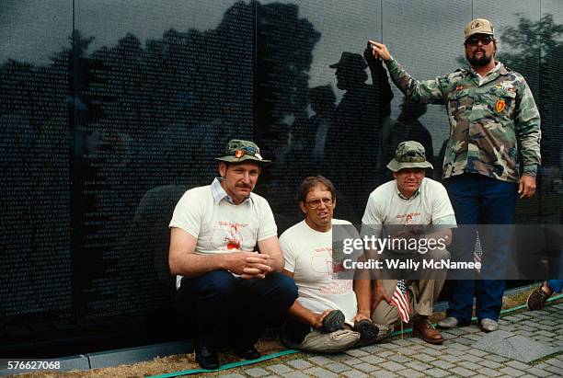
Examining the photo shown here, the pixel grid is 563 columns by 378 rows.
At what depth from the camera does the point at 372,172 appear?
5293 millimetres

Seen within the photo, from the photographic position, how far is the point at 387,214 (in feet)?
14.8

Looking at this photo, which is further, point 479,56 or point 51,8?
point 479,56

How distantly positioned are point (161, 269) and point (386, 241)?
6.05ft

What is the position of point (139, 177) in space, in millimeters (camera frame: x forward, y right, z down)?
(4023, -1053, -89)

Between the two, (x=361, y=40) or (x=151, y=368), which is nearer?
(x=151, y=368)

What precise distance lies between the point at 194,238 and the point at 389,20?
3.14 meters

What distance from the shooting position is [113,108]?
154 inches

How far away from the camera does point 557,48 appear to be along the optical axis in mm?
6832

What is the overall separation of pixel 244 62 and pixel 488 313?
298 cm

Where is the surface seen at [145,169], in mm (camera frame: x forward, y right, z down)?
(4051, -1013, -144)

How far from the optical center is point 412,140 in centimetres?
555

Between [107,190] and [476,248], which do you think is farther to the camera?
[476,248]

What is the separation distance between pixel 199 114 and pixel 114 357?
1905 mm

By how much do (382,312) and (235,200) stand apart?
58.5 inches

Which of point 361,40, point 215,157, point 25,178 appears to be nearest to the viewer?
point 25,178

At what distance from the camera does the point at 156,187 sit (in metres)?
4.11

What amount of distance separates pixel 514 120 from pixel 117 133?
3.38 metres

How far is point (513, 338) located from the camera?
14.2 feet

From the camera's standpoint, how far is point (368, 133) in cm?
527

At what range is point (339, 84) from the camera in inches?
200

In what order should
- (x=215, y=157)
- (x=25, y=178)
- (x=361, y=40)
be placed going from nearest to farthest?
(x=25, y=178)
(x=215, y=157)
(x=361, y=40)

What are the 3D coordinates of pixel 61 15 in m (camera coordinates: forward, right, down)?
(3.74, -1.52, -1.20)
